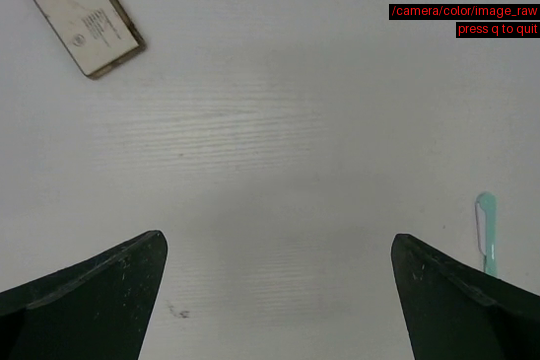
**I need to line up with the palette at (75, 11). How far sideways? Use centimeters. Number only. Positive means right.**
-15

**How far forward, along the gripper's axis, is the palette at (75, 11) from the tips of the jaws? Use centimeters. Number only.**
20

